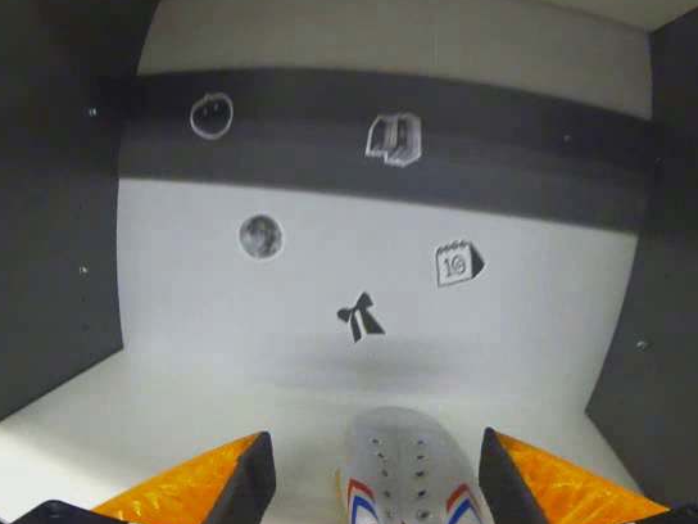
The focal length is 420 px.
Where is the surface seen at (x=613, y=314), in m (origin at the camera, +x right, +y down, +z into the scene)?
(0.240, 0.053, 0.314)

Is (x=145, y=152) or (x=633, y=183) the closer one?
(x=633, y=183)

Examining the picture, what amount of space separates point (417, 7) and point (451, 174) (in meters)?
0.171

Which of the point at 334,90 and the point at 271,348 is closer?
the point at 334,90

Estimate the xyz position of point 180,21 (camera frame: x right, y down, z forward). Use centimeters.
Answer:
(-16.5, -25.9, 30.2)

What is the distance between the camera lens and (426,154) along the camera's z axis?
30.9cm

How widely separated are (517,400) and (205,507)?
0.329 metres

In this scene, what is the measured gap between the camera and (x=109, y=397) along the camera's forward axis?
287 mm

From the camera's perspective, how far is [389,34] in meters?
0.290

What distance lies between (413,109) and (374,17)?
103 mm

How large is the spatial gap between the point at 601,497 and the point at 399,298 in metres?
0.259

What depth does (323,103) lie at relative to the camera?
1.015 feet

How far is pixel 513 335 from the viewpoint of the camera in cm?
32.9

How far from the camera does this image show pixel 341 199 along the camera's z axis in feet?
1.063

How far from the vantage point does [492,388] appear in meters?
0.342

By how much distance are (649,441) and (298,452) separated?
265 millimetres

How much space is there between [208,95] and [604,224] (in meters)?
0.366

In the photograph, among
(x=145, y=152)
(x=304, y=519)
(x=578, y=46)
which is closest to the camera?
(x=304, y=519)

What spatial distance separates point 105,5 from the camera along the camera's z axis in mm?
235

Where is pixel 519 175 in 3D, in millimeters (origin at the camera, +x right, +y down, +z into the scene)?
(136, -80, 303)

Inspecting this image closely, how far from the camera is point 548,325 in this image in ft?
1.063

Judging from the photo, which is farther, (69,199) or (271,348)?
(271,348)

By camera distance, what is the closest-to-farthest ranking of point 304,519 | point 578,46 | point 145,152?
1. point 304,519
2. point 578,46
3. point 145,152
